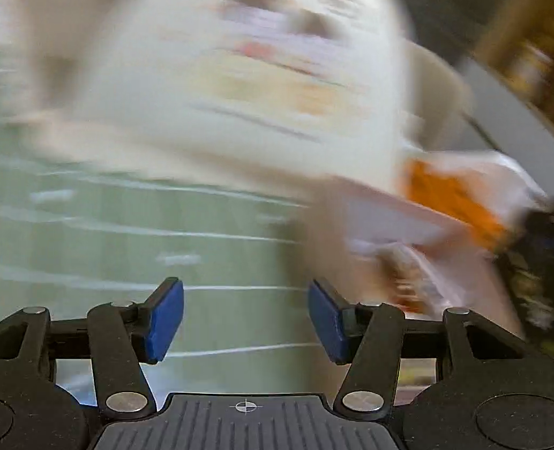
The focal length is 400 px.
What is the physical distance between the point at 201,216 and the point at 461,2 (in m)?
1.55

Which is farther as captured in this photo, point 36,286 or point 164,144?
point 164,144

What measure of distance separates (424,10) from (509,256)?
4.677 ft

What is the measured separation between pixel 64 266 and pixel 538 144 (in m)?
1.31

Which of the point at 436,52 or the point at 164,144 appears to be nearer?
the point at 164,144

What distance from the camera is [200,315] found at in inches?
10.30

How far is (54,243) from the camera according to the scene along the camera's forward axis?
0.24 metres

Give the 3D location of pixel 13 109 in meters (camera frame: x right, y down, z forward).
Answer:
(-0.229, -0.098, 0.285)

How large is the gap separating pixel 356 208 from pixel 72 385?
0.28 m

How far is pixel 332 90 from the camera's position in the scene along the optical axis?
1.240 feet

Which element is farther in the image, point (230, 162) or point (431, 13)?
point (431, 13)

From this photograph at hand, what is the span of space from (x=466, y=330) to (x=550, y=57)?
157.5 cm

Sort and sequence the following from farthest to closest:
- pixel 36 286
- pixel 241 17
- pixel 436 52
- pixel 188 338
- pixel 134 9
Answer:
pixel 436 52 → pixel 241 17 → pixel 134 9 → pixel 188 338 → pixel 36 286

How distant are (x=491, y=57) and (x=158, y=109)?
1.39m

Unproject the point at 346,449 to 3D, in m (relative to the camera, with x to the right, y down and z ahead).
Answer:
(0.011, 0.034, 0.054)

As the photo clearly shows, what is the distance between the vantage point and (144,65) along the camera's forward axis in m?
0.31

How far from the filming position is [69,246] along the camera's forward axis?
0.24m

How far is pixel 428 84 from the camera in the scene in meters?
1.03

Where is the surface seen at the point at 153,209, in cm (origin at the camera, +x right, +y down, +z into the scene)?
(-9.6, -1.1, 30.3)

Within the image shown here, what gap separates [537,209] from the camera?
43.5 cm

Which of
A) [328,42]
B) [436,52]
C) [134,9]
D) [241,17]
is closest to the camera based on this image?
[134,9]

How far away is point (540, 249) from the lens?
16.32 inches

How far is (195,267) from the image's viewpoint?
0.940ft
